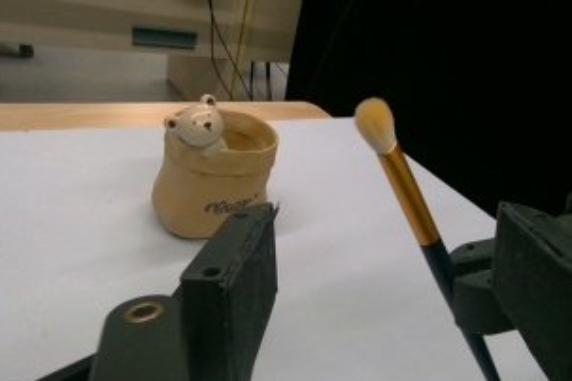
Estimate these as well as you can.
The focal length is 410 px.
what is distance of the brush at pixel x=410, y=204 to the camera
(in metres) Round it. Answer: approx. 0.12 metres
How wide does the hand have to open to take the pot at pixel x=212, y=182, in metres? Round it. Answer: approx. 0.07 metres
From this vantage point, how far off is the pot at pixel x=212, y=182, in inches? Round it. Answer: approx. 11 inches
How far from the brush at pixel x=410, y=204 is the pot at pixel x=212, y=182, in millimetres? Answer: approx. 190 millimetres
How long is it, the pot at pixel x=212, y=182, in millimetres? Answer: approx. 101 millimetres
